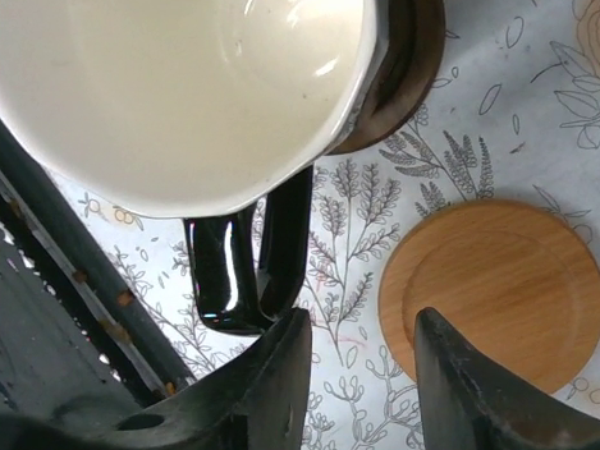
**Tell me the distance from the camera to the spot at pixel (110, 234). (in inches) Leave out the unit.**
10.2

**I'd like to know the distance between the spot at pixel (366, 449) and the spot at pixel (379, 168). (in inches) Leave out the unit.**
5.2

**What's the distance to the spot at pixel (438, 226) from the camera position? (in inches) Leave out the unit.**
8.3

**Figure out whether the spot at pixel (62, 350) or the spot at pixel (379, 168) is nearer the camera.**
spot at pixel (379, 168)

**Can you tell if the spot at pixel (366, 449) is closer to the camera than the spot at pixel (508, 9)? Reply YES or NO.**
NO

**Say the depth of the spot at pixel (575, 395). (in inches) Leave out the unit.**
8.6

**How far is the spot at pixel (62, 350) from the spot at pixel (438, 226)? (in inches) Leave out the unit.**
7.6

